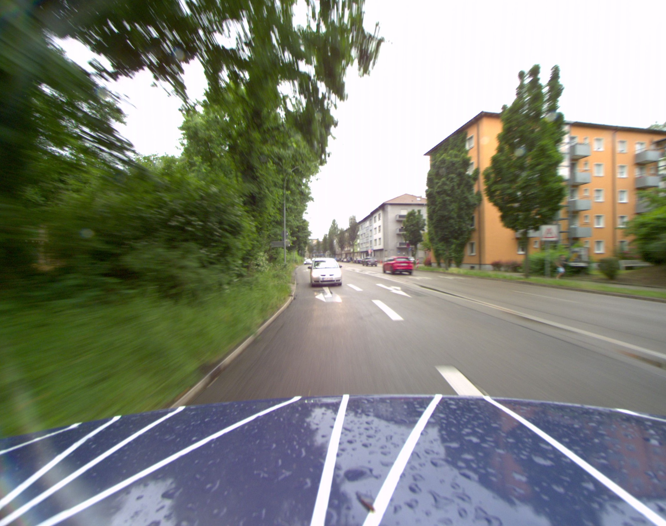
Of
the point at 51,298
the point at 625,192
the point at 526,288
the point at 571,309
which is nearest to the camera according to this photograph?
the point at 51,298

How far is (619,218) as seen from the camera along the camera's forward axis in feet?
93.1

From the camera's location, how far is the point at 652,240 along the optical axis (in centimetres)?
1282

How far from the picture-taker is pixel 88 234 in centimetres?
652

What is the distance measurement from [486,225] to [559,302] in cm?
1881

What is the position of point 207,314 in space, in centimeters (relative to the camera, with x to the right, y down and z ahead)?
(-243, 101, 554)

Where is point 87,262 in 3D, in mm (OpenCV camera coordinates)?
(-5703, -12, 6713)

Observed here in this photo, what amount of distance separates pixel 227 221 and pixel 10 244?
369 cm

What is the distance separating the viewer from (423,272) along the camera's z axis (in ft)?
92.7

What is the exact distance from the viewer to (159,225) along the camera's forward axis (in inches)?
281

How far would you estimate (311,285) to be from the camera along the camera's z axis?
16.7 m

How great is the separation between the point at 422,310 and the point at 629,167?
38.3m

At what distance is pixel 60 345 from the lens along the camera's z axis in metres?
3.38

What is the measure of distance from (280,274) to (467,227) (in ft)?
57.9

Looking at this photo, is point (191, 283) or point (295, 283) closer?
point (191, 283)

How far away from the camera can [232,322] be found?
18.7 feet

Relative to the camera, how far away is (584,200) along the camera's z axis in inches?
1029

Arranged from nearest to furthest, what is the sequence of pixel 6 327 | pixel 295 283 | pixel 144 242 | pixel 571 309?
pixel 6 327
pixel 144 242
pixel 571 309
pixel 295 283

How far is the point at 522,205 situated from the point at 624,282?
5959 mm

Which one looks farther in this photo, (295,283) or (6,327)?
(295,283)

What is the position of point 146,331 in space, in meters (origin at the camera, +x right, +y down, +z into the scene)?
(-2.79, 1.03, 4.30)

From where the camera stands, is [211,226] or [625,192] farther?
[625,192]

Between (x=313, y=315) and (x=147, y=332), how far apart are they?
13.8 feet
